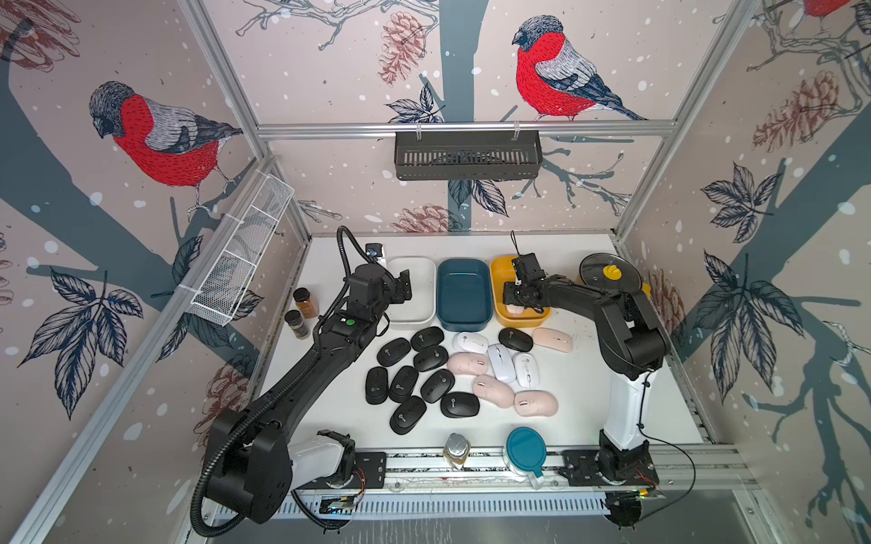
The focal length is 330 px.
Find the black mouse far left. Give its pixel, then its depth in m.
(377, 378), 0.864 m
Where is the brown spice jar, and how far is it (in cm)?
(307, 305), 96.7 cm
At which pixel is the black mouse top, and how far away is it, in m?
(427, 337), 0.940 m
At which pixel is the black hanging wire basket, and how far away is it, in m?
(454, 155), 1.066 m
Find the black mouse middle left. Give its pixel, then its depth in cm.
(404, 378), 87.0 cm
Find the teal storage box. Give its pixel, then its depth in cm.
(464, 287), 107.6 cm
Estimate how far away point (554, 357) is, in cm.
92.1
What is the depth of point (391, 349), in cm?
92.7
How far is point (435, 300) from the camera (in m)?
0.971
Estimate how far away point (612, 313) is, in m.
0.548
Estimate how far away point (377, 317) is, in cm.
65.3
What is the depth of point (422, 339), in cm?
92.7
